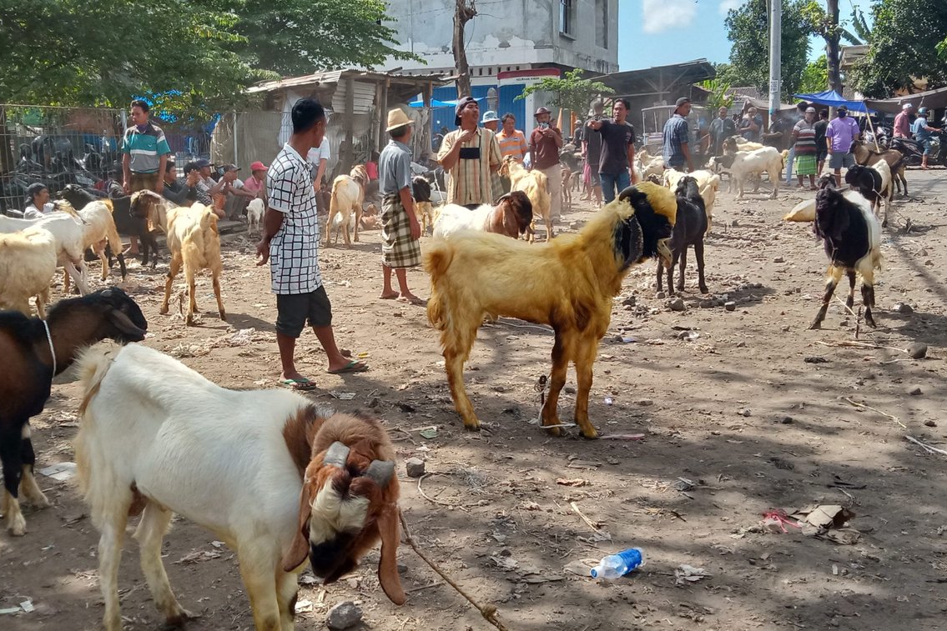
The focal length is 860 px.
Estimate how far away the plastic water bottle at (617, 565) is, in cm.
373.4
